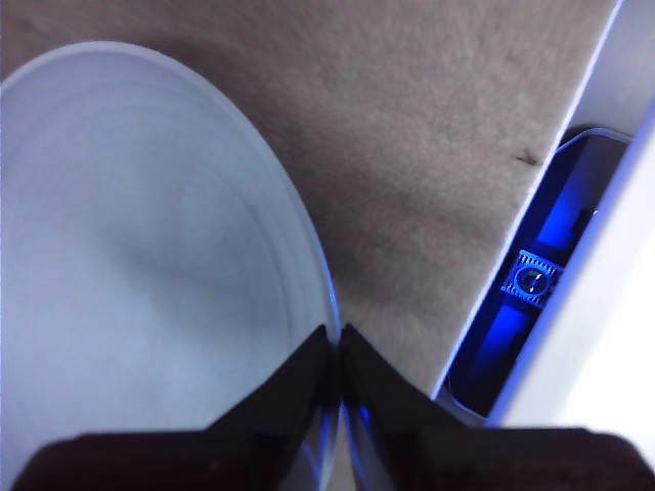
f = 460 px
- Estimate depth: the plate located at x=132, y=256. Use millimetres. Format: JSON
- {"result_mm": 187}
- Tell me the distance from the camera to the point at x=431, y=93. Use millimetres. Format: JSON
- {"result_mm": 189}
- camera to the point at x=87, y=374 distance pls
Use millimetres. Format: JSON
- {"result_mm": 196}
